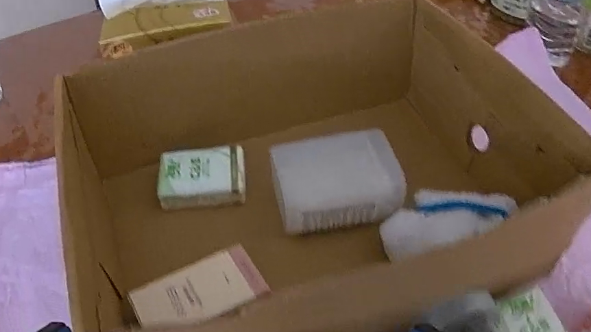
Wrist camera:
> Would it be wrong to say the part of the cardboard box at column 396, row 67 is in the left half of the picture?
Yes
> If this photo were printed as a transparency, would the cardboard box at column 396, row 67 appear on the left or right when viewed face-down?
Left
